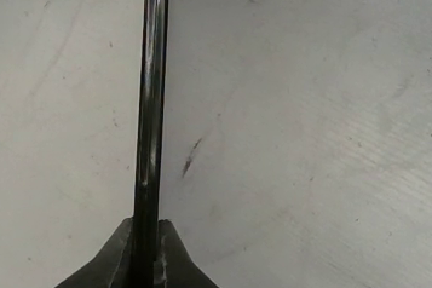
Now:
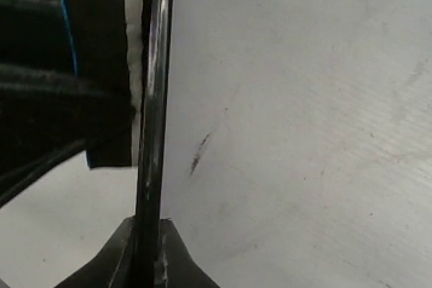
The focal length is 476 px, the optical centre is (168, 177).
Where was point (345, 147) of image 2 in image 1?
[334, 155]
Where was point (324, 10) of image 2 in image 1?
[317, 23]
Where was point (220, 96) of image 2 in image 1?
[214, 101]
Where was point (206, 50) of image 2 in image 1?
[200, 56]
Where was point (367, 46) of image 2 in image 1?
[357, 60]
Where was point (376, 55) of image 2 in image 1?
[365, 68]
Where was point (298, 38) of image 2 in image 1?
[291, 48]
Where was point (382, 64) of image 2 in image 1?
[371, 78]
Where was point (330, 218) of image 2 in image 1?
[318, 223]
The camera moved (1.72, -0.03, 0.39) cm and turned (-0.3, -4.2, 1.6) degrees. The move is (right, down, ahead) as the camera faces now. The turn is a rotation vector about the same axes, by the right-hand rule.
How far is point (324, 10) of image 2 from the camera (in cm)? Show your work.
Same point in image 1: (317, 23)
Lens distortion: small
Without the rotation = (317, 23) rotated by (0.3, 4.2, -1.6) degrees = (352, 11)
Shift in x = 352 - 324 = 28 px
Pixels from centre = 352 - 168 = 184 px
Depth = (focal length · move right - pixels from centre · move ahead) / shift = (476 · 1.72 - 184 · 0.39) / 28 = (818.72 - 71.76) / 28 = 746.96 / 28 = 26.7 cm
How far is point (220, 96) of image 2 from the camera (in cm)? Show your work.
Same point in image 1: (214, 101)
Lens distortion: small
Without the rotation = (214, 101) rotated by (0.3, 4.2, -1.6) degrees = (247, 96)
Shift in x = 247 - 220 = 27 px
Pixels from centre = 247 - 168 = 79 px
Depth = (focal length · move right - pixels from centre · move ahead) / shift = (476 · 1.72 - 79 · 0.39) / 27 = (818.72 - 30.81) / 27 = 787.91 / 27 = 29.2 cm
